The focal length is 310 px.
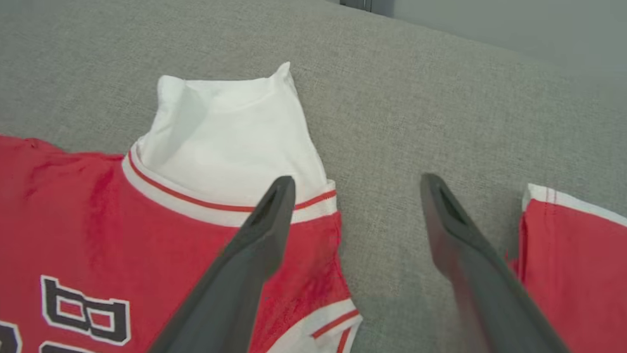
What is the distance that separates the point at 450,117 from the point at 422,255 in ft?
0.397

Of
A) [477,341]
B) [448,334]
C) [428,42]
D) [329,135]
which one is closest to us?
[477,341]

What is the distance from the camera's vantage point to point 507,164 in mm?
239

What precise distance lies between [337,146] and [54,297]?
0.696 ft

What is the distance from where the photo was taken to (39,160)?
24.2 cm

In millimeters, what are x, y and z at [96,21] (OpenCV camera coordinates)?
(-203, -144, 295)

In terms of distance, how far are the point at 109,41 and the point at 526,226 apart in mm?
364

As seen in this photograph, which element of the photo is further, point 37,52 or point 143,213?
point 37,52

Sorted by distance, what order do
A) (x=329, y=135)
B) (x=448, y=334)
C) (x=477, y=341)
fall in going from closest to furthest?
(x=477, y=341) → (x=448, y=334) → (x=329, y=135)

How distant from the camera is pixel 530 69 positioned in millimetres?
283

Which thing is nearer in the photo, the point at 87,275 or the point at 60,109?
the point at 87,275

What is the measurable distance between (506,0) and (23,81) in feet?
2.077

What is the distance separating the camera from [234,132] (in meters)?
0.244

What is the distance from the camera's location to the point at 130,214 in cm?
22.5

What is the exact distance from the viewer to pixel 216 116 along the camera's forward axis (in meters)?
0.250

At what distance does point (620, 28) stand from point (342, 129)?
526mm

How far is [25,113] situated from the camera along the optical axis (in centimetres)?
26.0

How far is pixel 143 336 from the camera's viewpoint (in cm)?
20.2

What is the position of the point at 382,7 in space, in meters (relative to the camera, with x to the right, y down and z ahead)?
(0.134, -0.326, 0.572)

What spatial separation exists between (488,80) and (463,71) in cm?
2.5

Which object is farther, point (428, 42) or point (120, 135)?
point (428, 42)

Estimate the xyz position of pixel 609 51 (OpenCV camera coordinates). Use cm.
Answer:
(50.5, -21.4, 45.5)

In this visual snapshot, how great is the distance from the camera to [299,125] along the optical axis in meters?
0.243
